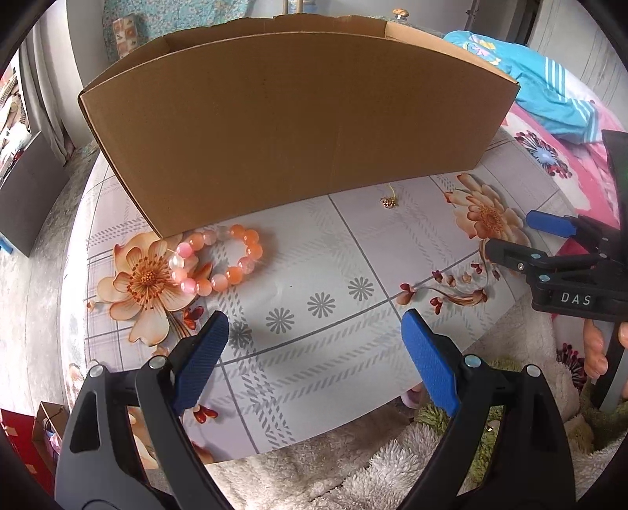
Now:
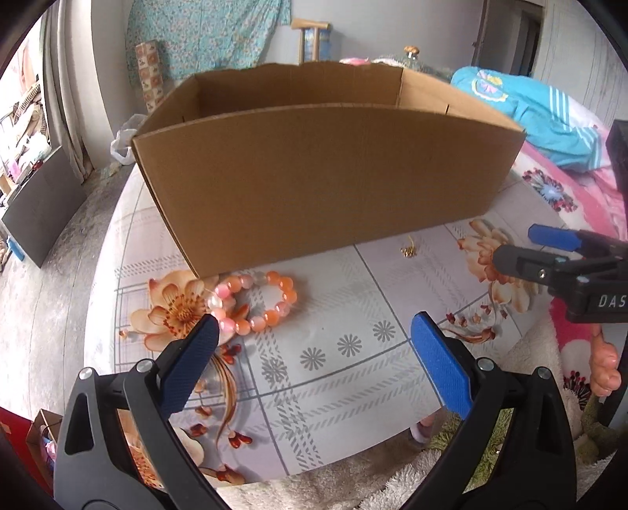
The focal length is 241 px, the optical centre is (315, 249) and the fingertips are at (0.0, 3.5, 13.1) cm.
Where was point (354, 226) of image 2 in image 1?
[328, 175]
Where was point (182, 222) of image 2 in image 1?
[137, 178]
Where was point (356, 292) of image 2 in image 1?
[330, 245]
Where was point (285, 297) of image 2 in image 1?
[249, 251]
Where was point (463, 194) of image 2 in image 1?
[451, 143]
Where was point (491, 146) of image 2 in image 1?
[481, 93]
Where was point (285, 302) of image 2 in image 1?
[248, 257]
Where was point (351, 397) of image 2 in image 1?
[323, 365]
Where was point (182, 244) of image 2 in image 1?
[139, 202]
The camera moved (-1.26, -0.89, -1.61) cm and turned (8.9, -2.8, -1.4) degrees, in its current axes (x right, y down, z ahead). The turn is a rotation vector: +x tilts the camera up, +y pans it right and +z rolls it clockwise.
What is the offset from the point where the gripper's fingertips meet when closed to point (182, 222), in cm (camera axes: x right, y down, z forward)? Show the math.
In image 1: (137, 178)
Lens distortion: too large to triangulate
Depth ≈ 12.1 cm
Right of the camera ≈ -7.6 cm
Down from the camera ≈ -1.5 cm
Offset = (right, down, depth) − fingertips = (-7.6, -1.5, 12.1) − (0.0, 3.5, 13.1) = (-7.6, -5.0, -1.0) cm
Would closing now pinch that exact spot? no
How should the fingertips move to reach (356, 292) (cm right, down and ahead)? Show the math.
In image 1: (330, 245)
Lens distortion: too large to triangulate
Depth ≈ 16.4 cm
Right of the camera = (x − centre x) × depth / focal length = (356 − 315) × 16.4 / 241 = 2.8 cm
Down from the camera = (y − centre y) × depth / focal length = (292 − 249) × 16.4 / 241 = 2.9 cm
Offset = (right, down, depth) − fingertips = (2.8, 2.9, 16.4) − (0.0, 3.5, 13.1) = (2.8, -0.6, 3.3) cm
Would closing now pinch that exact spot? no
